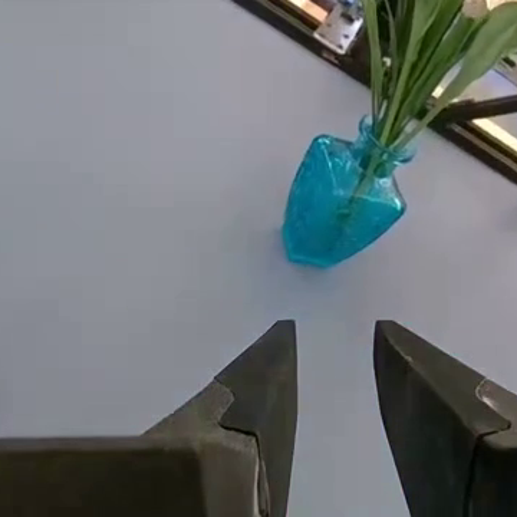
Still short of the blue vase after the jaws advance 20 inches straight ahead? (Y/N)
N
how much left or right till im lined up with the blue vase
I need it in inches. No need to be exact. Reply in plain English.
Centering the tool tip on the blue vase calls for a sideways translation of 1 inch right.
